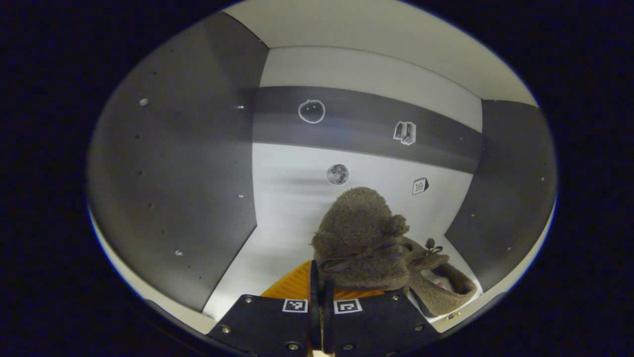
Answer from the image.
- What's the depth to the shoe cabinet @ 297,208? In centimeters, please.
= 30.3
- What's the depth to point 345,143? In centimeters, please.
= 25.1
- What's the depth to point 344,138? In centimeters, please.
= 24.7
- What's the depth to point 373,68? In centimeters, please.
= 19.2
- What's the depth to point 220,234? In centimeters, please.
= 19.9
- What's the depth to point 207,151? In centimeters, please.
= 15.5
